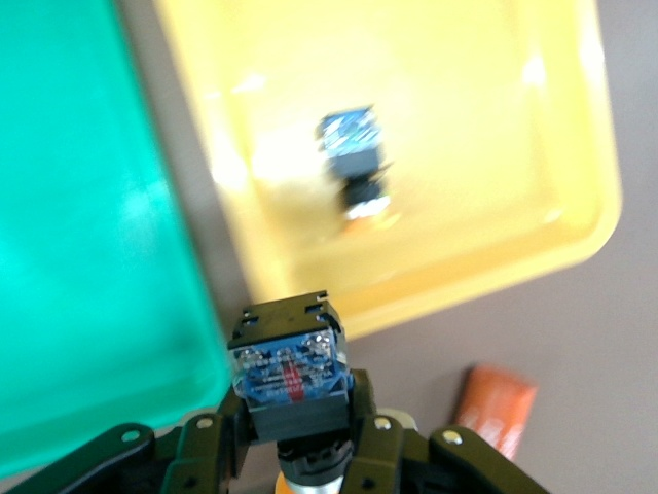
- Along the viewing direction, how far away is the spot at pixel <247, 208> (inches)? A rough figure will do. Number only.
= 10
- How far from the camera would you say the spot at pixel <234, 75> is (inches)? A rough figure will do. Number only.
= 10
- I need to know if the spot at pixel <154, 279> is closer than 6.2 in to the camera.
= no
